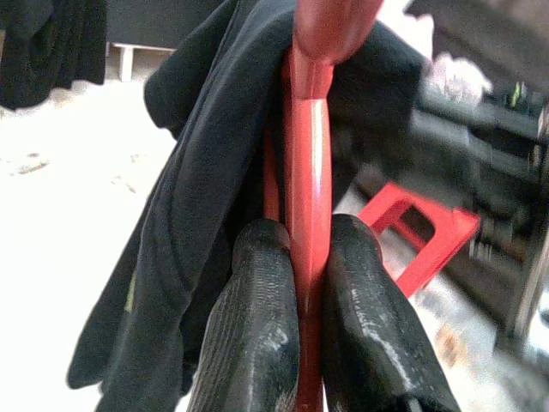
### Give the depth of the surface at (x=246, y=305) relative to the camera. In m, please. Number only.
0.060

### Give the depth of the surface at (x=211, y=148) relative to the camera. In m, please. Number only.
0.100

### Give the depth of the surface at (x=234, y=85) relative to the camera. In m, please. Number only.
0.091

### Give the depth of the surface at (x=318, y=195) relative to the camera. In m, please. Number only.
0.073

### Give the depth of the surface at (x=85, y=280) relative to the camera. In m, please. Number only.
0.842

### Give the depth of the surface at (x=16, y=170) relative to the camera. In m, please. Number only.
0.954

